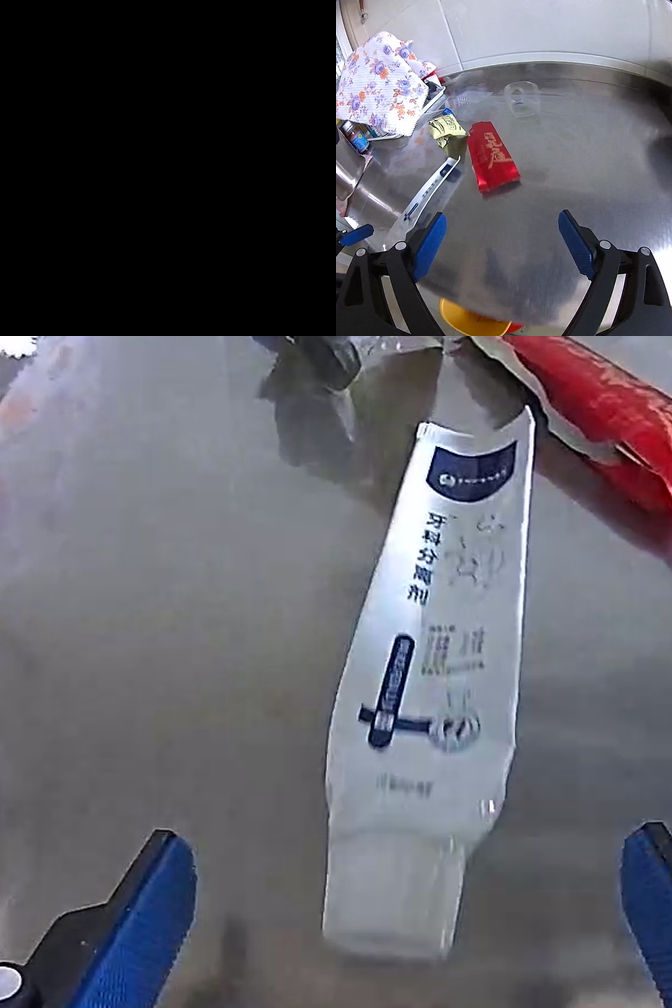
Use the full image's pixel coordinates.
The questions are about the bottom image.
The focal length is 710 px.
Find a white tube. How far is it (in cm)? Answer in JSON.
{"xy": [433, 646], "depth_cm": 17.2}
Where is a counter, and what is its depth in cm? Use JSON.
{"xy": [9, 635], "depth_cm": 17.4}
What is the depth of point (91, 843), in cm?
14.5
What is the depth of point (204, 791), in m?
0.155
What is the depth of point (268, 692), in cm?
17.1
